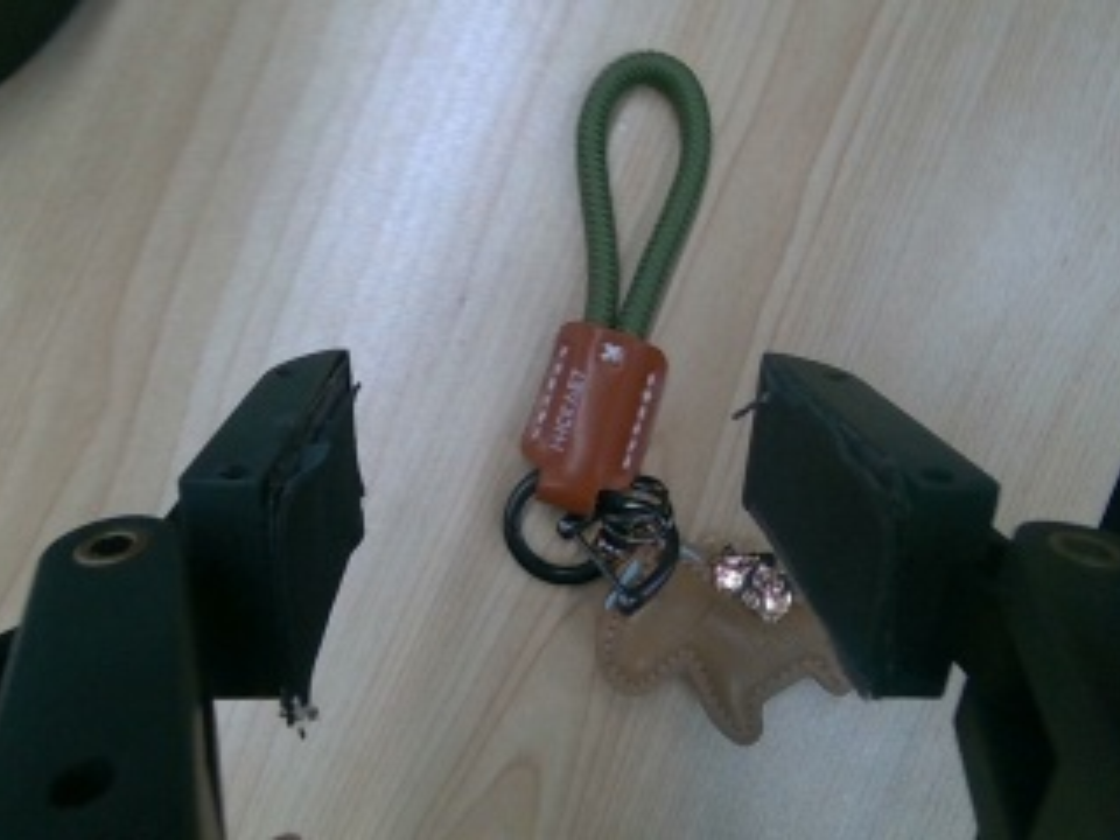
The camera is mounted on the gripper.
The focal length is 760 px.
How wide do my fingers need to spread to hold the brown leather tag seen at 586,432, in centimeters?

2.5

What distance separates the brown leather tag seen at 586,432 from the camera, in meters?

0.163

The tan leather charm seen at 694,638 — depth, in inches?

6.4

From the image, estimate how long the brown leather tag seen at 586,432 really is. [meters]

0.039

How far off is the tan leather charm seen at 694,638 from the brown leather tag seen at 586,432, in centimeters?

5.0

